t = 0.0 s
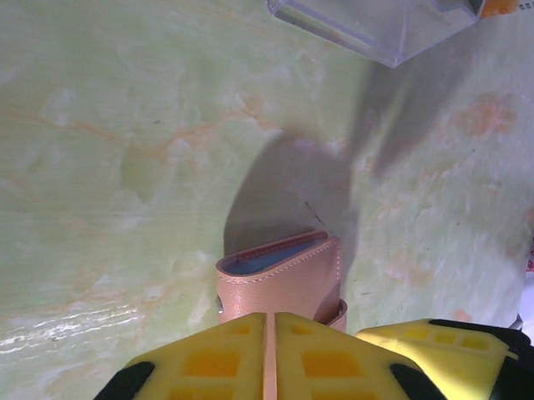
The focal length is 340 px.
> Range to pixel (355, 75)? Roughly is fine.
19 centimetres
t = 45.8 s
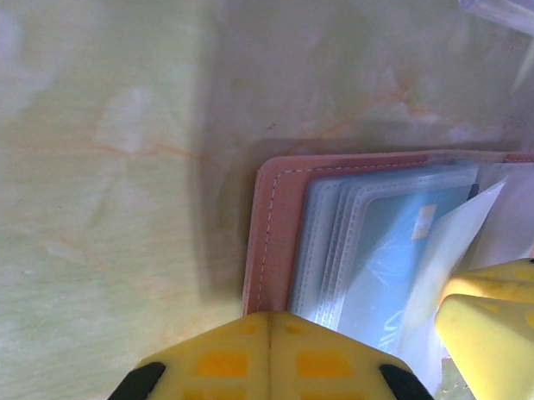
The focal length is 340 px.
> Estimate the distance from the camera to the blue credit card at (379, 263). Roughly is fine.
10 centimetres
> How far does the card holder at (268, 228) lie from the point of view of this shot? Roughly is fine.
8 centimetres
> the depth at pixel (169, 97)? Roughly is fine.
6 centimetres
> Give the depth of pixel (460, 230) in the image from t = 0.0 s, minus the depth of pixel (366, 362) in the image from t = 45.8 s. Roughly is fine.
27 centimetres
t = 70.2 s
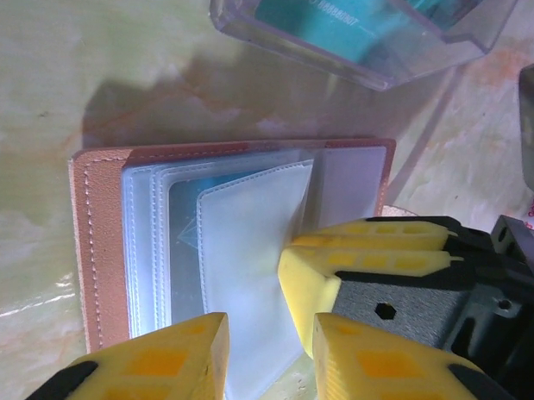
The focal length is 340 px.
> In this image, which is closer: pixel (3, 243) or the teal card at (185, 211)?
pixel (3, 243)
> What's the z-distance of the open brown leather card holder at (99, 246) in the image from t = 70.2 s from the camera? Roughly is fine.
10 centimetres
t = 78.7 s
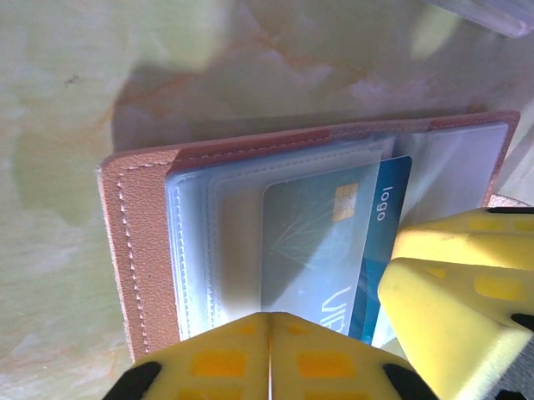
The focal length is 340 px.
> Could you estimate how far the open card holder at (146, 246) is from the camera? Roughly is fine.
8 centimetres
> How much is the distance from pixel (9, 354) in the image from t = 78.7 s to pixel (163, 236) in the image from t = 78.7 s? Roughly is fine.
4 centimetres
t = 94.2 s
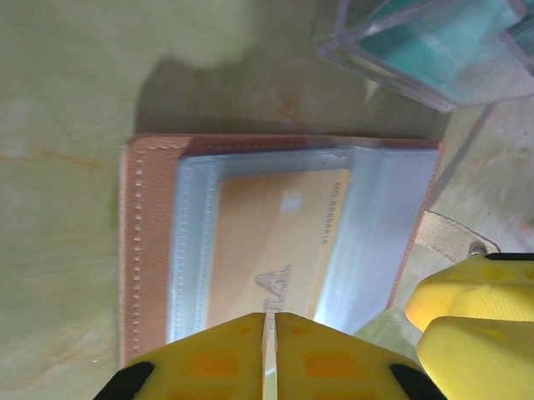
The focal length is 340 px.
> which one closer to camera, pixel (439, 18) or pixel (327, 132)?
pixel (439, 18)
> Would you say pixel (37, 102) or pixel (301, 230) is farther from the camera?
pixel (301, 230)
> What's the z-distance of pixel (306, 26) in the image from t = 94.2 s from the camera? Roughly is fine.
10 centimetres
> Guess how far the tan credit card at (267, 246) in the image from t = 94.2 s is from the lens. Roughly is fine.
11 centimetres
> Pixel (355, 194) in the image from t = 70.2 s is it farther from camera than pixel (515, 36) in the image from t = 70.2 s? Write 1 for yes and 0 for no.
0
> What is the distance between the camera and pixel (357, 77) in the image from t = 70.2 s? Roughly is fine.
16 centimetres
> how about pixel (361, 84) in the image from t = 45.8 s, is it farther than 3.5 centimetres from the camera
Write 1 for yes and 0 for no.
1
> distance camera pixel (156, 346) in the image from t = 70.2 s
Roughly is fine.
7 centimetres
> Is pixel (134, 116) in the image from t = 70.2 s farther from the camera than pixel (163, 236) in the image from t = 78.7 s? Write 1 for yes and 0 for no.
1
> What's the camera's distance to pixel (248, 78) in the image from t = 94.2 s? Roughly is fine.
10 centimetres
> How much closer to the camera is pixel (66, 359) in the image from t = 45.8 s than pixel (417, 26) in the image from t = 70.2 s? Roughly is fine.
5 centimetres
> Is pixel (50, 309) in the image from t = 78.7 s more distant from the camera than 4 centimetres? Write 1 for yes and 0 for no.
1
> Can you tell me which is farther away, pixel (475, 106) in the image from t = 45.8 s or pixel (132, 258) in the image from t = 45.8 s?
pixel (475, 106) in the image from t = 45.8 s
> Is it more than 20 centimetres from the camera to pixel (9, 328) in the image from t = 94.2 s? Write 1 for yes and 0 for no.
0
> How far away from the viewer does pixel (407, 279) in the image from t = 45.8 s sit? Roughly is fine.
11 centimetres
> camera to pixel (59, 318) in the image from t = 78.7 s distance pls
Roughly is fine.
8 centimetres
